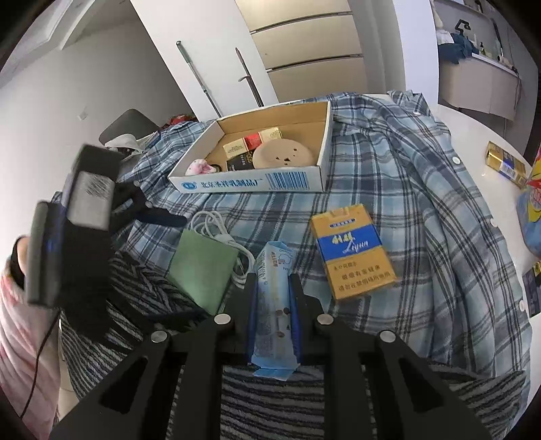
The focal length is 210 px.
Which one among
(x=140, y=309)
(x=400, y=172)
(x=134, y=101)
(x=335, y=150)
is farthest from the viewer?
(x=134, y=101)

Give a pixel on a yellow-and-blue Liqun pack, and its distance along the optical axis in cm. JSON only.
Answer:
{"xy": [352, 250], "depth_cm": 16.3}

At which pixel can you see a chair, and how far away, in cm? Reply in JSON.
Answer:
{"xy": [125, 127], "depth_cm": 82.3}

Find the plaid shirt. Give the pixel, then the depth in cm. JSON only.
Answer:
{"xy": [423, 210], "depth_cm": 15.9}

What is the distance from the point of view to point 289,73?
34.30 inches

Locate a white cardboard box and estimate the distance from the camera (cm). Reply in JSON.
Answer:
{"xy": [243, 183], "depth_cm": 25.9}

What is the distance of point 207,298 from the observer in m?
0.189

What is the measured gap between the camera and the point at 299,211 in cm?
23.0

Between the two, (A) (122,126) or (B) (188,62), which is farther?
(B) (188,62)

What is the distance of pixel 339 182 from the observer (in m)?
0.236

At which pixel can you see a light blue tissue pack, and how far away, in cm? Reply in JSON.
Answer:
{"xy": [275, 305], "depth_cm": 10.1}

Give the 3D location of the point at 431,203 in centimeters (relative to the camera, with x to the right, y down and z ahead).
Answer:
(15.8, -2.2, 15.7)

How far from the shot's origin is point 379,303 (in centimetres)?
14.5

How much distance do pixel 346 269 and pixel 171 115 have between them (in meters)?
3.509

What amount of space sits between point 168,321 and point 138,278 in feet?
0.333

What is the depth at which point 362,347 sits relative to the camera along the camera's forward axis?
0.063m

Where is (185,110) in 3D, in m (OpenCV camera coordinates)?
(-1.423, -1.947, 2.899)

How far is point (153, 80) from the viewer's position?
7.204 feet

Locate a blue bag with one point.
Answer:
(533,217)

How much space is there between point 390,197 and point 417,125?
0.131 meters

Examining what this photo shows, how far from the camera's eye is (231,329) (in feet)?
0.242

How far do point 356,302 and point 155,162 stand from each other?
1.644 feet

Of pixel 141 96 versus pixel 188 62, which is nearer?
pixel 188 62
